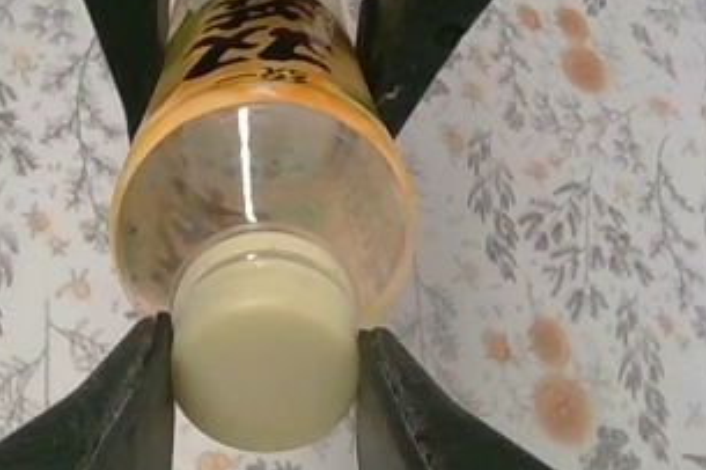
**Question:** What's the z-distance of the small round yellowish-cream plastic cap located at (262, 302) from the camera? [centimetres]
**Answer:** 13.6

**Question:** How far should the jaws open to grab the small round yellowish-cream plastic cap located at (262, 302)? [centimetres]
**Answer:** 2.8

